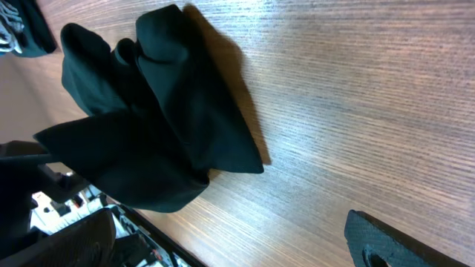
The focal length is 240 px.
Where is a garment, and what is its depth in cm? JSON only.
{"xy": [164, 130], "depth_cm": 22.8}
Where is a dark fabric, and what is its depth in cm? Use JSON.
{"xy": [35, 39], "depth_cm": 40.7}
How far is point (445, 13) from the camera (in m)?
0.106
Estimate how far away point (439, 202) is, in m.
0.145
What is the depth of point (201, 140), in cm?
21.4
